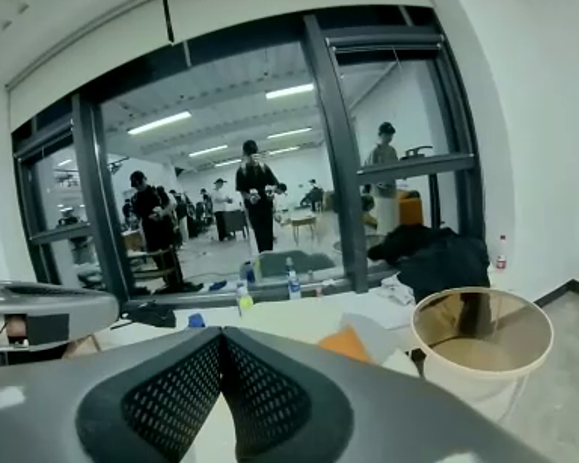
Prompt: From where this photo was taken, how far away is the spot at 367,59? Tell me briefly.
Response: 123 cm.

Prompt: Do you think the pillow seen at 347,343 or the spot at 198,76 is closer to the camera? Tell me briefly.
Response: Pretty sure it's the pillow seen at 347,343.

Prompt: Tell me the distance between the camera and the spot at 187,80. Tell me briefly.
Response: Approximately 263 cm.

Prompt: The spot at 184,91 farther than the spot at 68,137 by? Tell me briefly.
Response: It's 181 cm deeper.

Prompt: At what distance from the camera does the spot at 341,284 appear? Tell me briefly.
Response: The spot at 341,284 sits about 141 cm away.

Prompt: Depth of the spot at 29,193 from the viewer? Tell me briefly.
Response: Its depth is about 112 cm.

